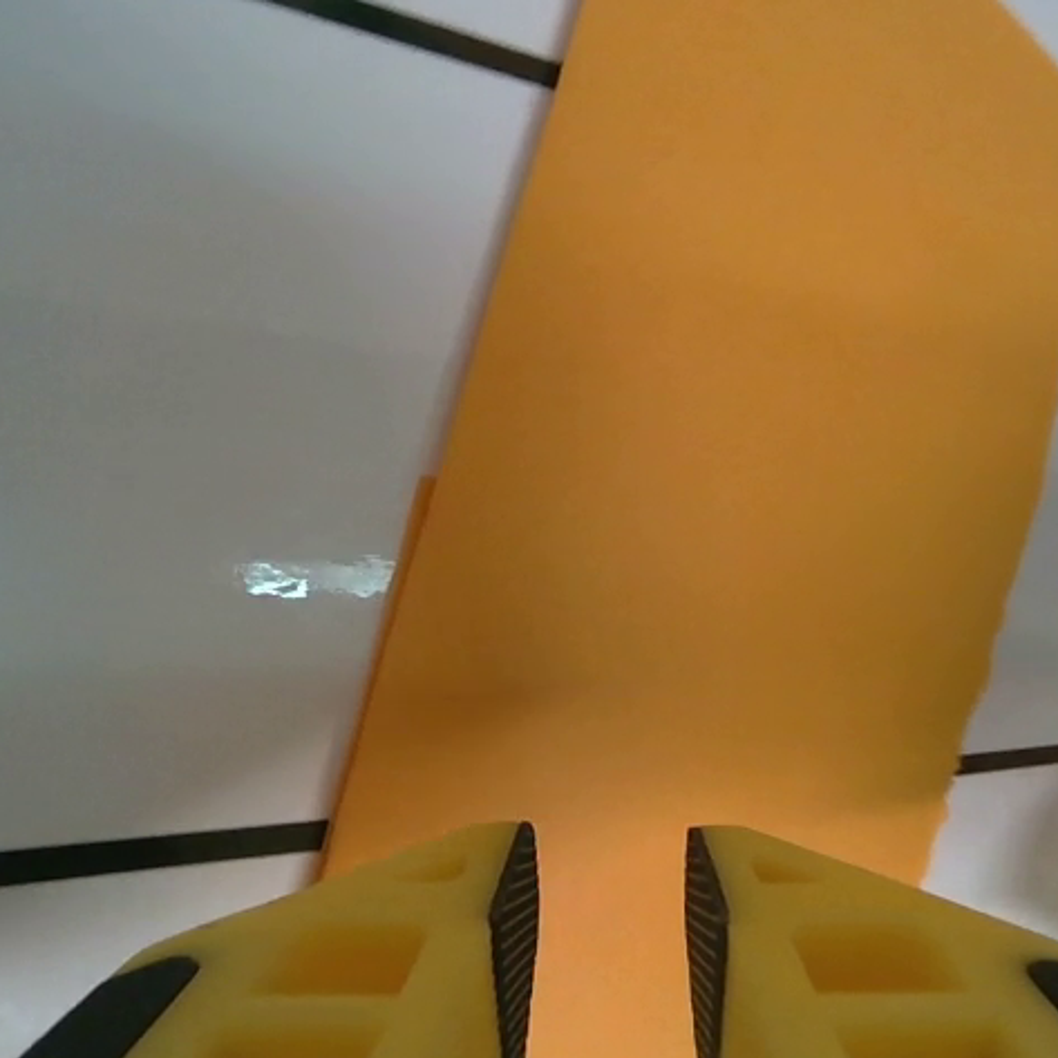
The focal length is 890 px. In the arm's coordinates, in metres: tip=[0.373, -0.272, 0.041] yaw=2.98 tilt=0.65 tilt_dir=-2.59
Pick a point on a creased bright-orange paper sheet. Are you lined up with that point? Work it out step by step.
Creased bright-orange paper sheet: pixel (716, 558)
Spot straight below the gripper: (499, 784)
Offset right in the image ~ 0.035 m
Offset up in the image ~ 0.029 m
Image right, in the arm's axes = (cos(yaw), sin(yaw)) = (cos(2.98), sin(2.98)) = (-0.987, 0.161)
Image up, in the arm's axes = (-sin(yaw), cos(yaw)) = (-0.161, -0.987)
Move = offset right * image right + offset up * image up = 0.035 * (-0.987, 0.161) + 0.029 * (-0.161, -0.987) = (-0.039, -0.023) m
Goal = tip + move = (0.373, -0.272) + (-0.039, -0.023) = (0.334, -0.295) m
Length of the move = sqrt((-0.039)**2 + (-0.023)**2) = 0.045 m
Lined up (within 0.02 m)? 0.045 >= 0.02, so no
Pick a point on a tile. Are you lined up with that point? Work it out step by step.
Tile: pixel (229, 211)
Spot straight below the gripper: (499, 784)
Offset right in the image ~ -0.033 m
Offset up in the image ~ 0.072 m
Image right, in the arm's axes = (cos(yaw), sin(yaw)) = (cos(2.98), sin(2.98)) = (-0.987, 0.161)
Image up, in the arm's axes = (-sin(yaw), cos(yaw)) = (-0.161, -0.987)
Move = offset right * image right + offset up * image up = -0.033 * (-0.987, 0.161) + 0.072 * (-0.161, -0.987) = (0.021, -0.076) m
Goal = tip + move = (0.373, -0.272) + (0.021, -0.076) = (0.394, -0.348) m
Length of the move = sqrt(0.021**2 + (-0.076)**2) = 0.079 m
Lined up (within 0.02 m)? 0.079 >= 0.02, so no
